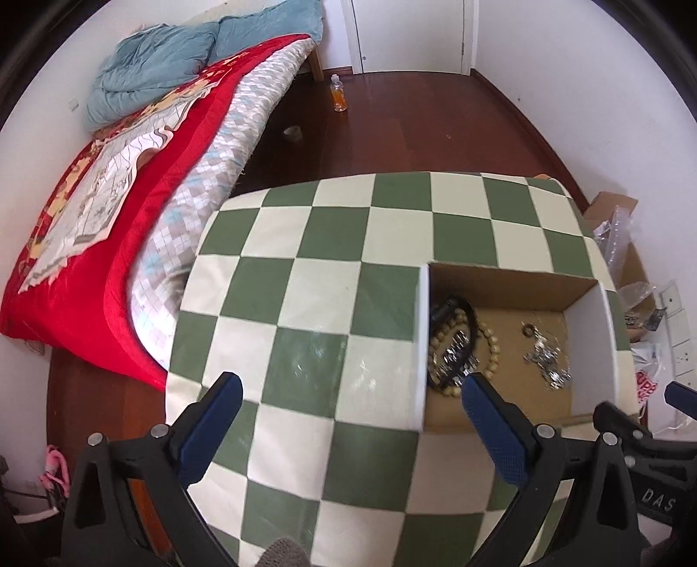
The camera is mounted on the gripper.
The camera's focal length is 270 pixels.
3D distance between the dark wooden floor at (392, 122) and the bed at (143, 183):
119.4 cm.
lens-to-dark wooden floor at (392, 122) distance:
114.8 cm.
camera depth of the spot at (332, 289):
27.7 cm.
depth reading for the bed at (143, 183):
36.5 cm.
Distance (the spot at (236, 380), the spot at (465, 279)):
18.3 cm.
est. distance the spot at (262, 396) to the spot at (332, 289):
13.0 cm.
